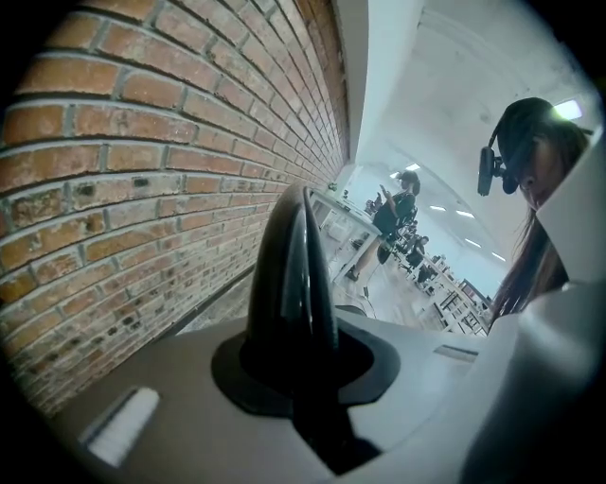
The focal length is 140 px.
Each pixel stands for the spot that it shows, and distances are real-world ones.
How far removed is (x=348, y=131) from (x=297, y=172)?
0.874m

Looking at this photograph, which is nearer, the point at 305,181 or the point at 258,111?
the point at 258,111

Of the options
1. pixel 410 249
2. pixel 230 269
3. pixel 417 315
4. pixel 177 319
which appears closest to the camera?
pixel 177 319

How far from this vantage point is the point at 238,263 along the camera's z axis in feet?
2.705

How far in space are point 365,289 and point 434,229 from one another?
11.413ft

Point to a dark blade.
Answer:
[294, 284]

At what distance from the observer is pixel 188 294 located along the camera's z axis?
0.510 metres

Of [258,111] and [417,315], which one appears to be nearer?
[258,111]

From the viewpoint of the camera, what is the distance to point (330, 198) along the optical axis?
4.427 feet

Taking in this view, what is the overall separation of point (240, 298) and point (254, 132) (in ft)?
3.036

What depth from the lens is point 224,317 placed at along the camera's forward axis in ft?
2.372

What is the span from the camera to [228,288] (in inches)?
34.24

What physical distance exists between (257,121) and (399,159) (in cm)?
299.8

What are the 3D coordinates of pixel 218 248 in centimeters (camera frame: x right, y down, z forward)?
(-35.6, 3.2, 55.5)

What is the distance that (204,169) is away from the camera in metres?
0.302

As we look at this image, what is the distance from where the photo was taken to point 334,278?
1.652 meters

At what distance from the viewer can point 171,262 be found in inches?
13.90

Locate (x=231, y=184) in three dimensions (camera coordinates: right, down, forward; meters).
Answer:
(-0.233, -0.183, 0.425)
